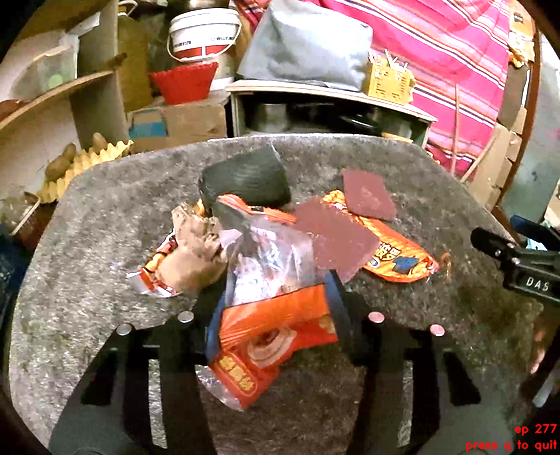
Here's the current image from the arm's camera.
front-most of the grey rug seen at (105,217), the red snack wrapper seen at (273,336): red snack wrapper
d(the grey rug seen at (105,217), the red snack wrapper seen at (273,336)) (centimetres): 23.8
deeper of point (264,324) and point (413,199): point (413,199)
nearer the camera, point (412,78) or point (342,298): point (342,298)
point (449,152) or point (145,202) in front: point (145,202)
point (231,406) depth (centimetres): 7.2
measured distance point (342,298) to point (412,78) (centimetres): 109.2
